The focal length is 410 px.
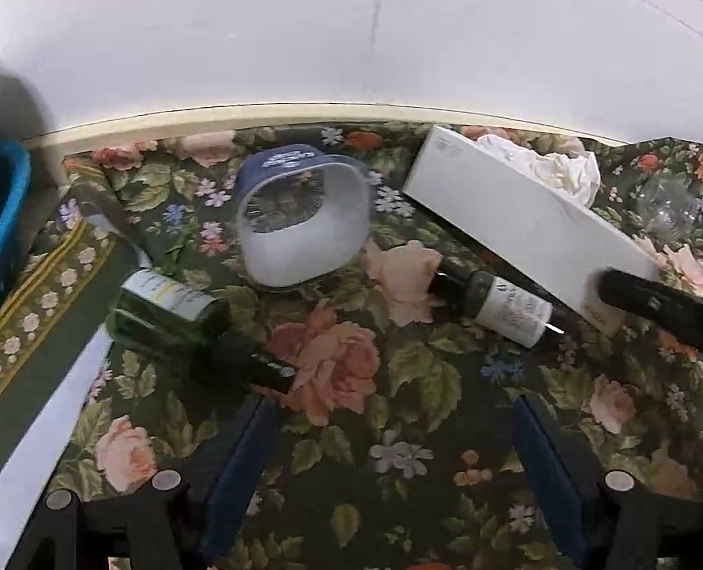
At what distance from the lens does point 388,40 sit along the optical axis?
0.212 meters

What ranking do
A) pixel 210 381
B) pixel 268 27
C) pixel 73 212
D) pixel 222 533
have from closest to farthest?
pixel 222 533
pixel 210 381
pixel 268 27
pixel 73 212

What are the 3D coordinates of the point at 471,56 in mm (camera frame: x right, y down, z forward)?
(72, -146, 219)

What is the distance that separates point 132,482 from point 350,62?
0.262m

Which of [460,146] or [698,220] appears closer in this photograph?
[460,146]

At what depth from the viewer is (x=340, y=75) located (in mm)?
235

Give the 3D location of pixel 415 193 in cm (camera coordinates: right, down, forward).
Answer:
(4.1, -6.0, 25.7)

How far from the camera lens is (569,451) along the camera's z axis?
7.9cm

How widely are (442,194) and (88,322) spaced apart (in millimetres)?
226

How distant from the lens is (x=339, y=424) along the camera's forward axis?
0.604 ft

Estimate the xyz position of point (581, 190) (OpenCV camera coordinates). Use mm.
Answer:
(147, -63, 228)

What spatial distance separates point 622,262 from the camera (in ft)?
0.618

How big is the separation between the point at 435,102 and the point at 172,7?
180mm

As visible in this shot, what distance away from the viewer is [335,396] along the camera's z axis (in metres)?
0.192

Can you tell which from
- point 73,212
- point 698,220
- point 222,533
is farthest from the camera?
point 698,220

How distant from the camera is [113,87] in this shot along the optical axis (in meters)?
0.185

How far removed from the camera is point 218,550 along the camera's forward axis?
0.066 meters

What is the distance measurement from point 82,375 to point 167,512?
0.157 meters

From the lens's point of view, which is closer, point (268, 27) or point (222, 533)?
point (222, 533)

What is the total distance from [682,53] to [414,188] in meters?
0.216

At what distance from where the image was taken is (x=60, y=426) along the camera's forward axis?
0.531 feet

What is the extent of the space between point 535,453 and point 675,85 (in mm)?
273

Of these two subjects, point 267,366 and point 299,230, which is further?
point 299,230
